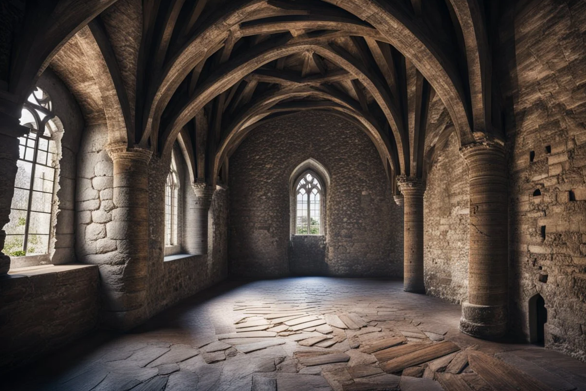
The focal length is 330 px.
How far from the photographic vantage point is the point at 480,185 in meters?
5.50

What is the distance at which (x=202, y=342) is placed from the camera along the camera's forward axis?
4.92 m

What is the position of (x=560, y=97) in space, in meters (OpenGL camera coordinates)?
(3.71, 1.37, -4.61)

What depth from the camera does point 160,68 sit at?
5.89 meters

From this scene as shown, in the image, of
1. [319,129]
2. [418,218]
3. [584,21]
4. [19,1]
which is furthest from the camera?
[319,129]

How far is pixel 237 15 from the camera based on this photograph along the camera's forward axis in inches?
220

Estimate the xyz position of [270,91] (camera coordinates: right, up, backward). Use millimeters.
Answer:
(-697, 3211, -10247)

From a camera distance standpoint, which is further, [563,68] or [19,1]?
[563,68]

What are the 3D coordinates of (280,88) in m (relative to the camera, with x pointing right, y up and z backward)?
(-0.39, 3.26, -10.12)

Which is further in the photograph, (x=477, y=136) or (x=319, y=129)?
(x=319, y=129)

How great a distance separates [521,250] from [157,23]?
712 cm

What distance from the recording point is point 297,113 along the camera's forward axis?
41.8ft

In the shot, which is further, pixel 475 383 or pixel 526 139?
pixel 526 139

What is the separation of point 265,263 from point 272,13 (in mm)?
8629

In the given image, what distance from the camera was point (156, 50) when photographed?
19.0 ft

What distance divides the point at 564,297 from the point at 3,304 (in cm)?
704

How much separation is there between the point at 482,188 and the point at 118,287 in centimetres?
629

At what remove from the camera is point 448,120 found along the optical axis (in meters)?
7.90

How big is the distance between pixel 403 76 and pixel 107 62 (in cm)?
641

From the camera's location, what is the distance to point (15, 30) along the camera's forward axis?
3.35 m

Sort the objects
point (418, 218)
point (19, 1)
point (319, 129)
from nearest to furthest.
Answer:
1. point (19, 1)
2. point (418, 218)
3. point (319, 129)

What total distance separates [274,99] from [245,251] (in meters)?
5.62

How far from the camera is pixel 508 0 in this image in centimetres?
525
